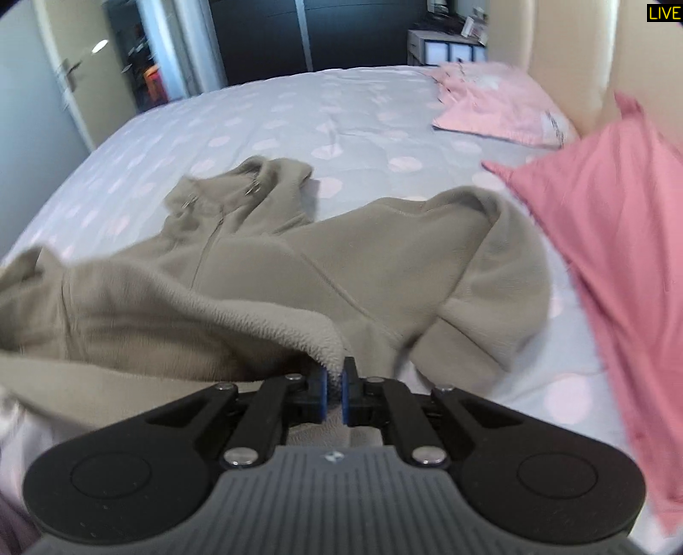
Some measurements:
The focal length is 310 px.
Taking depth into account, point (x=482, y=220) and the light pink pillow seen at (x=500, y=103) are 63.1 cm apart.
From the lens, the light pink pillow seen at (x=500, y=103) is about 73.8 cm away.
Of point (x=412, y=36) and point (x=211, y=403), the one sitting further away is point (x=412, y=36).
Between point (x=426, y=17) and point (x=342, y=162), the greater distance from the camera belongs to point (x=426, y=17).
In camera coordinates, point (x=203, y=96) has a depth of 130.1 cm.
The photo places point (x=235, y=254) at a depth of 44.2 cm.
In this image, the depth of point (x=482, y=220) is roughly 38.2 cm.
